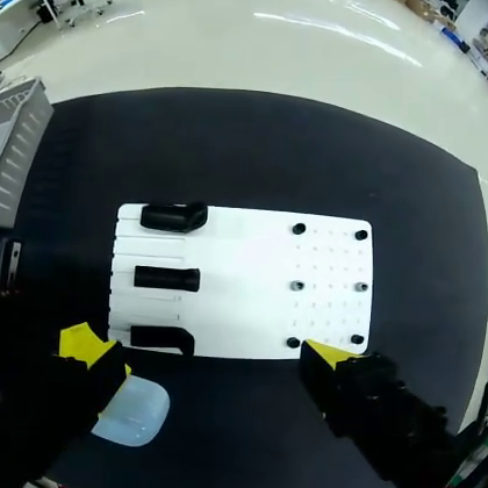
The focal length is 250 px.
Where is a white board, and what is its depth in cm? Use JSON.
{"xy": [244, 278], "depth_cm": 25.0}
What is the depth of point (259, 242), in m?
0.25
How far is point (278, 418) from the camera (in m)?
0.23
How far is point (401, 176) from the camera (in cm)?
27.1
